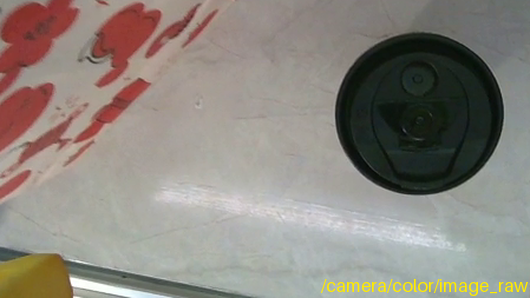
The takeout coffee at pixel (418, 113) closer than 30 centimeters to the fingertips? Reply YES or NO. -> YES.
